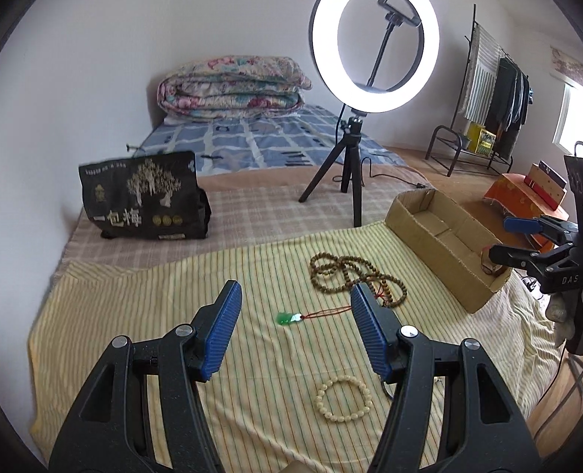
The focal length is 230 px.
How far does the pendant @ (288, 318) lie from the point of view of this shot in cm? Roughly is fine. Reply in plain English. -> Seen from the camera, the pendant @ (288, 318) lies at a depth of 27 cm.
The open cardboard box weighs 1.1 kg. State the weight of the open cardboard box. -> The open cardboard box weighs 1.1 kg.
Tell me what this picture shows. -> Black gripper fingers reach over a cloth-covered table holding cords and an open cardboard box, with a lit ring light and a bed behind it.
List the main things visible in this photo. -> There is a ring light on a tripod, an open cardboard box, a black bag-like item, several cords, a bed with a folded quilt, a clothes rack and black gripper fingers.
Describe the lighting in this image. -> Bright and even indoor lighting.
